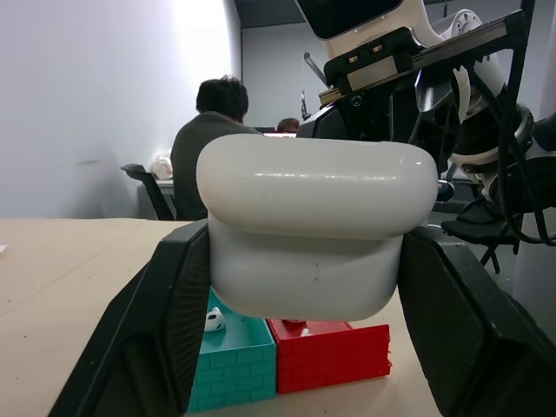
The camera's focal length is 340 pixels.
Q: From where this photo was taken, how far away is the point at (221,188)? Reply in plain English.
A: 76mm from the camera.
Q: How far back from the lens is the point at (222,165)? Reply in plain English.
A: The point at (222,165) sits about 77mm away.
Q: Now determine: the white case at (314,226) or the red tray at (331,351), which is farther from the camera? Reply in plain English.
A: Looks like the red tray.
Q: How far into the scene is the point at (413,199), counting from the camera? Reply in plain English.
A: Maybe 74mm.
